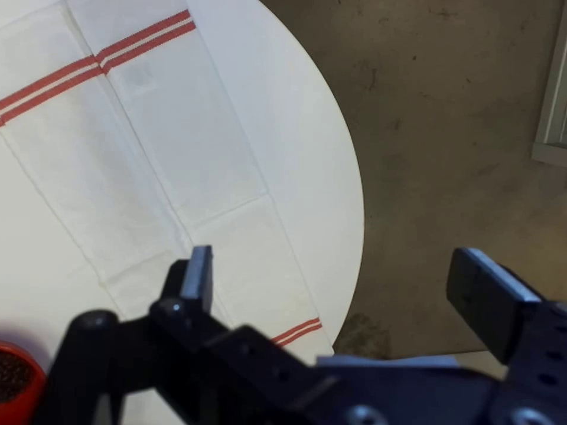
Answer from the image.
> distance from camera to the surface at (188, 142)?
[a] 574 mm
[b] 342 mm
[a]
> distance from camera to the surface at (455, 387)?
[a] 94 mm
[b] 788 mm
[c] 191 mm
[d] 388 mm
[a]
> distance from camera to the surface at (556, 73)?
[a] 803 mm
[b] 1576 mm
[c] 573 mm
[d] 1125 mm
[b]
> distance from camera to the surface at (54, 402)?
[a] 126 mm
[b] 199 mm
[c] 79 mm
[c]
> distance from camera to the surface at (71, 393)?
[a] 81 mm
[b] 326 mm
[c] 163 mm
[a]
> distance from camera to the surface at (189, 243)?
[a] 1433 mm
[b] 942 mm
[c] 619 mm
[c]
